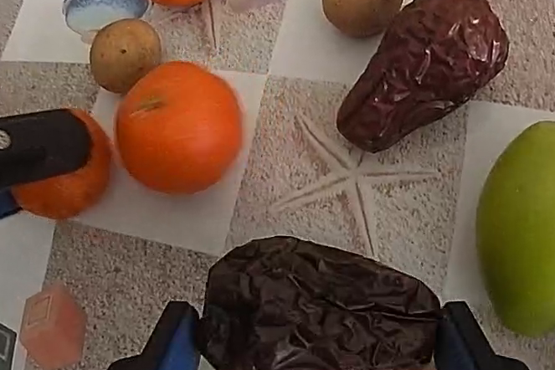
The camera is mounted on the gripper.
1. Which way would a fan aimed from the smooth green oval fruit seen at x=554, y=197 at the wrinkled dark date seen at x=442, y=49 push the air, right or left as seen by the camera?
left
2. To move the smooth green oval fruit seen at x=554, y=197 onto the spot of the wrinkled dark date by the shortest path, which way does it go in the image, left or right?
left
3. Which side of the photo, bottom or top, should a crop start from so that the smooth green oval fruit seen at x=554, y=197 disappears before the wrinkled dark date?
bottom
